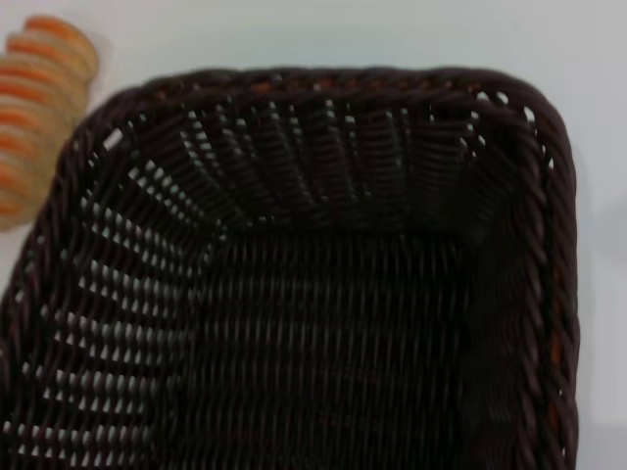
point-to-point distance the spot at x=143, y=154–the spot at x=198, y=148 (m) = 0.023
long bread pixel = x=39, y=109
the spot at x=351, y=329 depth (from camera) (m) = 0.281
